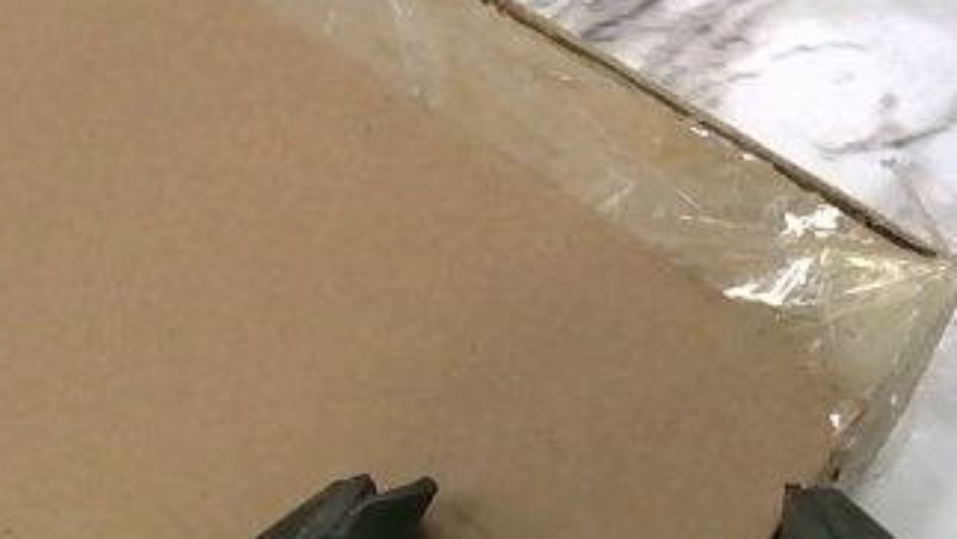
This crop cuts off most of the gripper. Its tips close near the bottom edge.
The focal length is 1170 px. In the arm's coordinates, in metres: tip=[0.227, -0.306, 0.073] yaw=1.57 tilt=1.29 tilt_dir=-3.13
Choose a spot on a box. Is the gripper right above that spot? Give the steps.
Box: pixel (131, 202)
Going straight down, the gripper lands at: (585, 514)
Error right in the picture ≈ -0.067 m
Error up in the picture ≈ 0.047 m
Picture right, in the arm's axes = (cos(yaw), sin(yaw)) = (cos(1.57), sin(1.57)) = (0.001, 1.000)
Picture up, in the arm's axes = (-sin(yaw), cos(yaw)) = (-1.000, 0.001)
Move = error right * picture right + error up * picture up = -0.067 * (0.001, 1.000) + 0.047 * (-1.000, 0.001) = (-0.047, -0.067) m
Target = tip + move = (0.227, -0.306) + (-0.047, -0.067) = (0.180, -0.373) m
Distance to move = sqrt((-0.047)^2 + (-0.067)^2) = 0.082 m
Lined up (within 0.02 m)? 0.082 >= 0.02, so no
